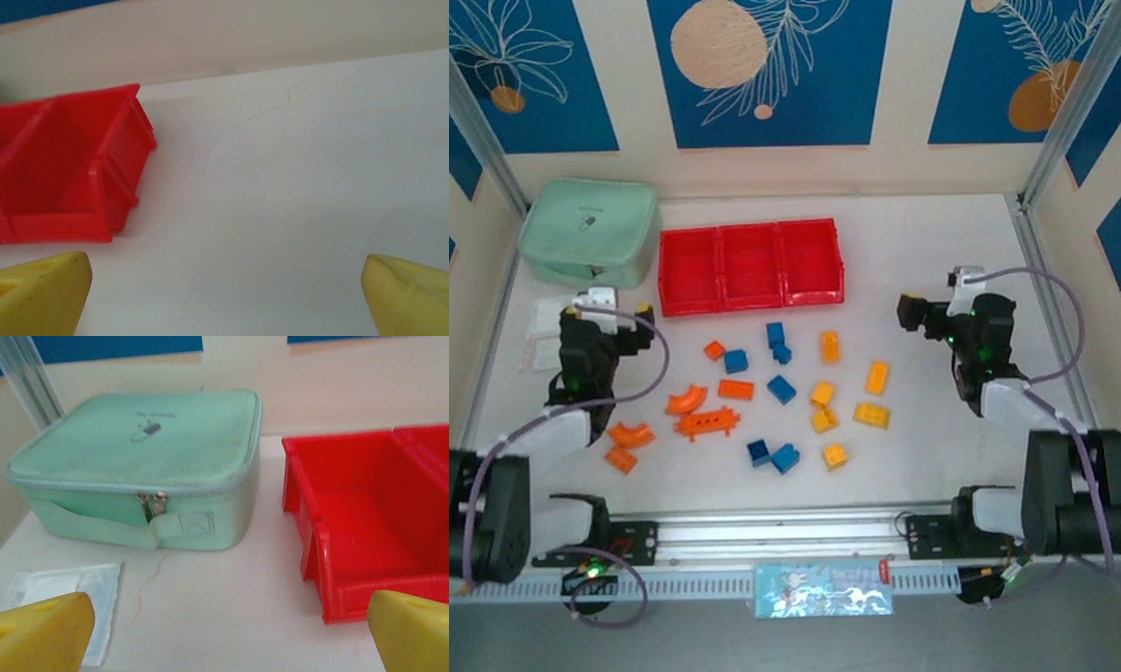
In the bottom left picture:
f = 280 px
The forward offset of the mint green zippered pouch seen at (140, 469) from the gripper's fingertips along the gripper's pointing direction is 177 mm.
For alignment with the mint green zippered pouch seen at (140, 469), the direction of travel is left.
